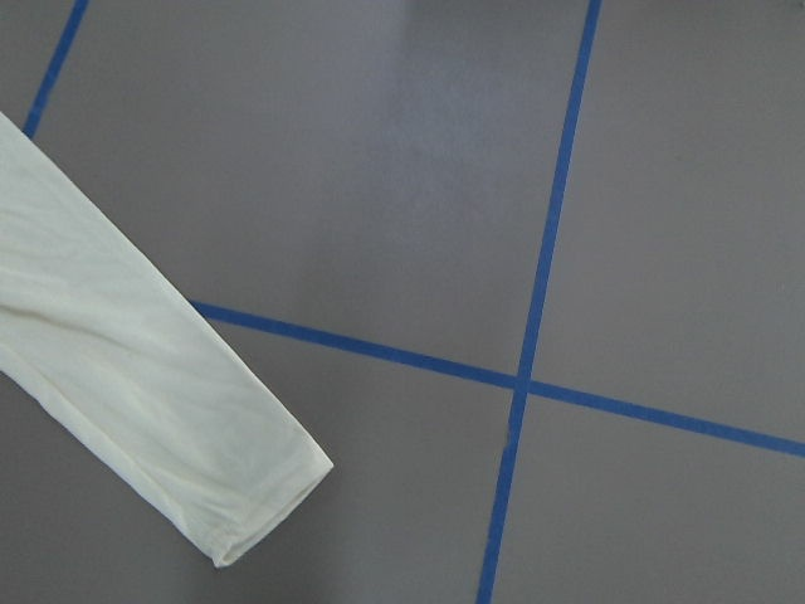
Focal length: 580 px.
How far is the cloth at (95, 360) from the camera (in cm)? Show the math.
Physical span ≈ 11.7 cm
Edges: (45, 410), (171, 287)
Span in the image = sqrt((171 - 45)^2 + (410 - 287)^2) = 176 px
Distance from the camera = focal length * physical span / span in the image = 580 * 11.7 / 176 = 38.6 cm
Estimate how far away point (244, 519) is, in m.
0.388
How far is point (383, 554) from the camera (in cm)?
39.4
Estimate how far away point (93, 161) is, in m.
0.434
